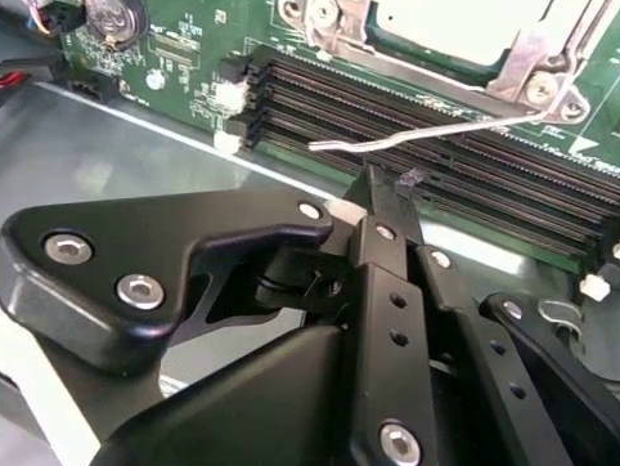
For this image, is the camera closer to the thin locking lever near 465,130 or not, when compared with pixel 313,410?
No

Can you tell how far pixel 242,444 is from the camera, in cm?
6.3cm

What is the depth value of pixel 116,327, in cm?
6.8cm

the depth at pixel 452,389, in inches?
3.5in

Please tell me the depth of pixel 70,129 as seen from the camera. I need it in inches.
8.2in

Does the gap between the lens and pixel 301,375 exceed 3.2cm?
Yes

